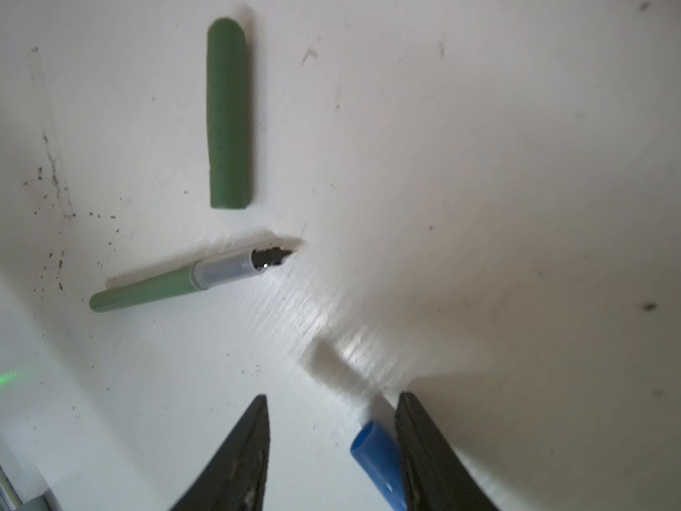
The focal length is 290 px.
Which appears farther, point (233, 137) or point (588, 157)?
point (233, 137)

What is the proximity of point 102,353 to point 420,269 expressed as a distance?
181 mm

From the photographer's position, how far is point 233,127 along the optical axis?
0.10 meters

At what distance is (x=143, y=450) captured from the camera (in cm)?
15.9

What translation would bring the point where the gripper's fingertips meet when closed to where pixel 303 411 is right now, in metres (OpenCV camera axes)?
(-0.012, 0.010, 0.020)

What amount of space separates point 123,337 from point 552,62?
203 millimetres

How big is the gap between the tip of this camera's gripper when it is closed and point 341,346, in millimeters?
20

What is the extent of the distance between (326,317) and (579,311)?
0.07 meters

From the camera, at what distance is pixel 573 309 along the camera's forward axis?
0.08 m

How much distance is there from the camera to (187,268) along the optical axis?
11.1cm

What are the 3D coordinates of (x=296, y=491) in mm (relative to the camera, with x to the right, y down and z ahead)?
(-19, 93, 123)

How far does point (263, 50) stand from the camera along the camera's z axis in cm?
9.5

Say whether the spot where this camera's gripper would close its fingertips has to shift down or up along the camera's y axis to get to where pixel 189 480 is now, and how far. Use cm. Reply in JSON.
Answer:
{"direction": "down", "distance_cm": 6.0}

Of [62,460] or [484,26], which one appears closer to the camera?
[484,26]

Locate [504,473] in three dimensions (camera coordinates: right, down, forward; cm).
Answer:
(5.1, 6.3, 9.1)

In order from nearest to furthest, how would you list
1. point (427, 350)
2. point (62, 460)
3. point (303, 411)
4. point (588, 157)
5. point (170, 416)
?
point (588, 157), point (427, 350), point (303, 411), point (170, 416), point (62, 460)

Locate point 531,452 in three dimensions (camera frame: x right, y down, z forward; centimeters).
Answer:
(5.6, 5.4, 8.7)

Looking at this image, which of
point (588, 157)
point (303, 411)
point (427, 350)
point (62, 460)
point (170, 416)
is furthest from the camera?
point (62, 460)

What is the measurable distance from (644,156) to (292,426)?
13.5 centimetres

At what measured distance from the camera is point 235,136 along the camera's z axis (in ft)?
0.31

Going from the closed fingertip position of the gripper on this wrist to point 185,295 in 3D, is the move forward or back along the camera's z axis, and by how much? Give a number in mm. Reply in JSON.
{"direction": "forward", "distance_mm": 31}

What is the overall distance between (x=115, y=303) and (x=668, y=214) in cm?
19.7

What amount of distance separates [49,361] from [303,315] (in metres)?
0.20

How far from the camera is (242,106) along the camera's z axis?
0.10m

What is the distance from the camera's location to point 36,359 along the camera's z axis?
7.54 inches

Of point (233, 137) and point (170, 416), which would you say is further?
point (170, 416)

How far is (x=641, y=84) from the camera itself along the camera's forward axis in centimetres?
6.4
